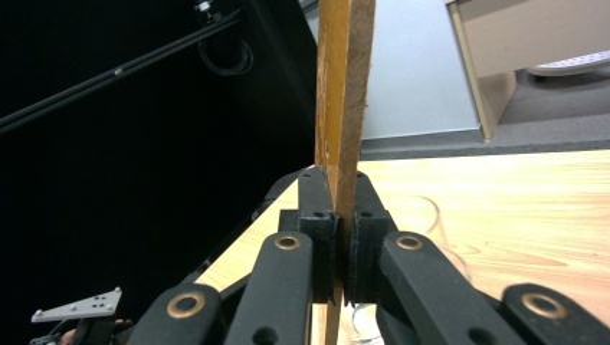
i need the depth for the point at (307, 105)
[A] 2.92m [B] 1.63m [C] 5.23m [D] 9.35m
B

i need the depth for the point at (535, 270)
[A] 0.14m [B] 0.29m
B

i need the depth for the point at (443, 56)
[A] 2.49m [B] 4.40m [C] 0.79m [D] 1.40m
D

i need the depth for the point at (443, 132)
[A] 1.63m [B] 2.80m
A

